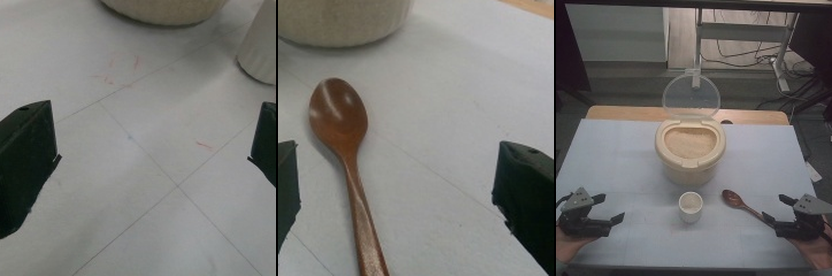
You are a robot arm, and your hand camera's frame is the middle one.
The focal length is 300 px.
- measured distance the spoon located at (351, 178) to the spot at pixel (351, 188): 0.007 m
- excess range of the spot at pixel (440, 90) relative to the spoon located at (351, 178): 0.085 m
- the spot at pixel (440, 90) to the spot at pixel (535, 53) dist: 0.130 m
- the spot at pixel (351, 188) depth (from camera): 0.180 m
